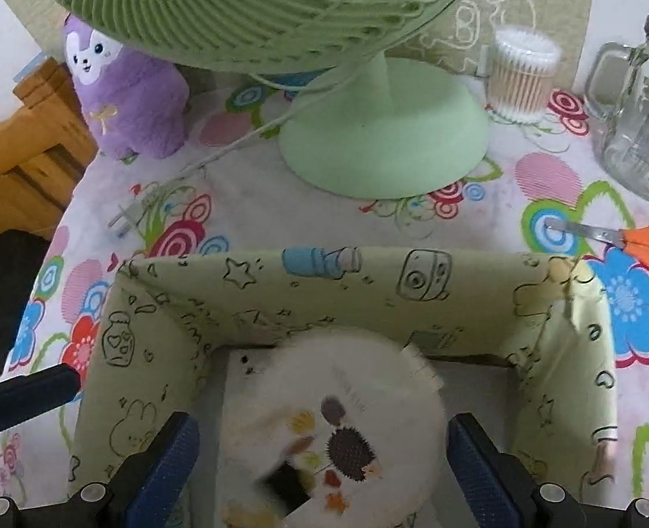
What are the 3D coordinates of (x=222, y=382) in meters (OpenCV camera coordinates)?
(-0.059, 0.067, 0.196)

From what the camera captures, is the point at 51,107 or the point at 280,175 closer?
the point at 280,175

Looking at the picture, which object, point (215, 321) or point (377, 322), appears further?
point (215, 321)

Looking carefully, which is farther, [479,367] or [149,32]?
[479,367]

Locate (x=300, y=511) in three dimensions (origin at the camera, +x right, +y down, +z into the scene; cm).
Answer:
(-0.7, 7.3, 9.0)

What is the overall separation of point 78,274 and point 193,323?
19.9 centimetres

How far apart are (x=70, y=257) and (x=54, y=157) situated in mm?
286

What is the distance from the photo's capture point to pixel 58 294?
28.9cm

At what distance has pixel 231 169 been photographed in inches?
11.93

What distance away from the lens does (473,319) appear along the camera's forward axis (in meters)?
0.13

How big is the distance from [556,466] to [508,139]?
249mm

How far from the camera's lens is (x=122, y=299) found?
0.14 meters

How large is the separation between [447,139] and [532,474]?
223 mm

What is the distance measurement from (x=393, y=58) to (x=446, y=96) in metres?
0.08

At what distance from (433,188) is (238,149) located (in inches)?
6.89

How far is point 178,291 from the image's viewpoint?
0.15m

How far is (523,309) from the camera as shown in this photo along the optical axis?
11.6 cm

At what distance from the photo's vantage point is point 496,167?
0.25 metres

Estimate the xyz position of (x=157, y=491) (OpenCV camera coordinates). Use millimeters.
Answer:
(-43, 56, 73)

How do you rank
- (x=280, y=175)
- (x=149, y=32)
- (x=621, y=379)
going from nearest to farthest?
1. (x=149, y=32)
2. (x=621, y=379)
3. (x=280, y=175)

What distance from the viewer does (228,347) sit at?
20.0 cm

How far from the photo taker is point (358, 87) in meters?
0.25

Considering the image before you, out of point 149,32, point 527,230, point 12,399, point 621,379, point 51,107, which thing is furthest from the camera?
point 51,107
